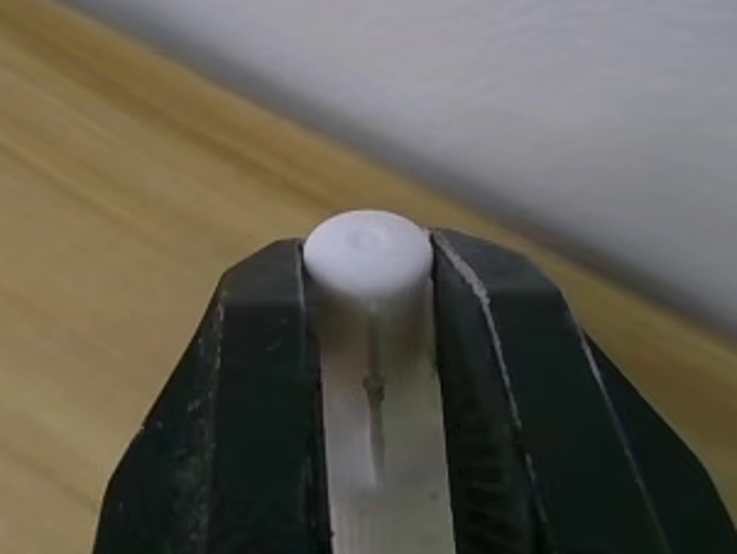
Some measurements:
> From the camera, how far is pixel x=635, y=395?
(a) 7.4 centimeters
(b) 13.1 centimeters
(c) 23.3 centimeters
a
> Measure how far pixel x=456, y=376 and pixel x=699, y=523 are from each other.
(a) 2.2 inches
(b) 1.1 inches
b
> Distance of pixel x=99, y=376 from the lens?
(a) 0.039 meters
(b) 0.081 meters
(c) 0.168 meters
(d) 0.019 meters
c
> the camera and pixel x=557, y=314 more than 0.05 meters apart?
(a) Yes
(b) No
a
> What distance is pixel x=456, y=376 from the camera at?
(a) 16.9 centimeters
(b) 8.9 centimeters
b
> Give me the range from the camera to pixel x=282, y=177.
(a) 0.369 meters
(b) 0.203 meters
b
